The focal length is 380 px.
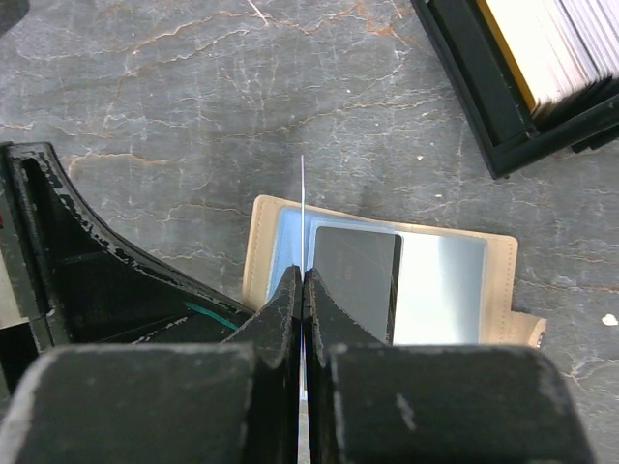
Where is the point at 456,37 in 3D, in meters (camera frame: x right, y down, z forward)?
(0.079, -0.105, 0.201)

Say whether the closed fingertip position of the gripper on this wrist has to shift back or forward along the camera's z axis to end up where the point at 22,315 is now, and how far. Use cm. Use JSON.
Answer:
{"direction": "back", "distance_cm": 3.7}

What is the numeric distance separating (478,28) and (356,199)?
0.110 m

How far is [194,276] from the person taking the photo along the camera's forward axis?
9.99 inches

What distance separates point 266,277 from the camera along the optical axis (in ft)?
0.634

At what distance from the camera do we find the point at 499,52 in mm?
185

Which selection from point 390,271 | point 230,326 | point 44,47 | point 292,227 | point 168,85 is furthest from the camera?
point 44,47

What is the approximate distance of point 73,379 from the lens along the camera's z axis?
33 mm

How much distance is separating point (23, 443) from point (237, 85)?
26.0cm

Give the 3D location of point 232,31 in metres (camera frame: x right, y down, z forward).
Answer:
(-0.053, -0.142, 0.264)

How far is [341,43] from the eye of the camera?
0.247 meters

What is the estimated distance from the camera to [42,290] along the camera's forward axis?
4.59 inches

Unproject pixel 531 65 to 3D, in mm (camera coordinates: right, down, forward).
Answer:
(102, -76, 170)

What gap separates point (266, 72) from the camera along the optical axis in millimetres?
256

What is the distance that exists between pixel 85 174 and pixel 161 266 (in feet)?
0.551

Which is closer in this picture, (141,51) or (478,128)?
(478,128)

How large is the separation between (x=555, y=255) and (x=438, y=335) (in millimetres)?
80

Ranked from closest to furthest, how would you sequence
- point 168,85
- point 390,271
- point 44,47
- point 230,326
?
point 230,326 → point 390,271 → point 168,85 → point 44,47

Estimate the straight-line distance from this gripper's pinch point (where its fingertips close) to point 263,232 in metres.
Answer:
0.052

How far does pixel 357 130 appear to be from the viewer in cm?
24.0

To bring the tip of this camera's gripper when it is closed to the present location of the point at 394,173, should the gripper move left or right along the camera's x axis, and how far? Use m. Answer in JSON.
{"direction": "right", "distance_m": 0.055}

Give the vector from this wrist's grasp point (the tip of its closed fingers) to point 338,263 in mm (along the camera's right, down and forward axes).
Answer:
(20, 1, 81)

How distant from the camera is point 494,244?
0.702 feet

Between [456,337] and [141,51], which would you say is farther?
[141,51]

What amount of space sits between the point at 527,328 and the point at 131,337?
7.94 inches

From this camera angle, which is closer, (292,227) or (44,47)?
(292,227)

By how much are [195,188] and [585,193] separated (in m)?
0.239
